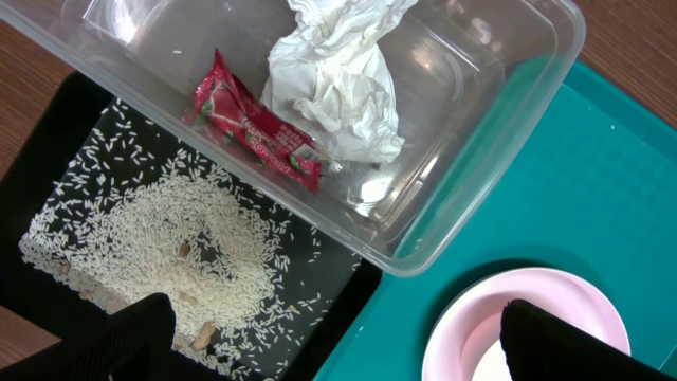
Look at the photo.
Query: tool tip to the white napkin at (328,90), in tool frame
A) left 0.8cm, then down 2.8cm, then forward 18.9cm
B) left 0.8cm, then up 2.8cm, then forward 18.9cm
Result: B
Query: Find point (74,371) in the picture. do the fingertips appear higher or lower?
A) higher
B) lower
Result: A
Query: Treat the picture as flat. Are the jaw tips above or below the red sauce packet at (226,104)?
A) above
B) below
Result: B
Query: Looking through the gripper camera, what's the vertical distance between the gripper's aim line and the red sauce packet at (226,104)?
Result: Up 1.8cm
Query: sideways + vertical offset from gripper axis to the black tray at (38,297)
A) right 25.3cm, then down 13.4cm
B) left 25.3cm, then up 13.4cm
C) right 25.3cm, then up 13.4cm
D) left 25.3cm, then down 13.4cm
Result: D
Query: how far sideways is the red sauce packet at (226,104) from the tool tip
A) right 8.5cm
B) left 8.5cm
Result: B
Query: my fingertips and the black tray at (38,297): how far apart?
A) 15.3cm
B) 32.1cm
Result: B
